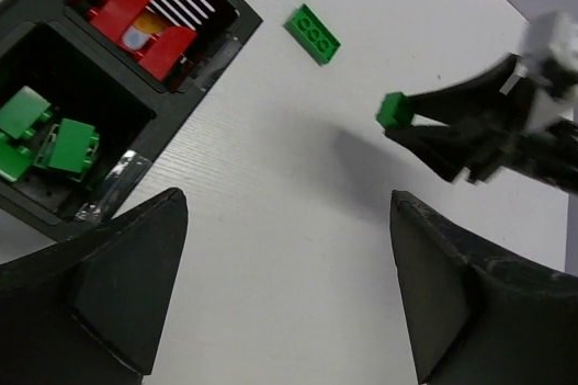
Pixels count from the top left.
How far from the small green lego at pixel (26, 109) is the black container at pixel (38, 42), in millimeters? Return JSON.
Answer: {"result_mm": 56}
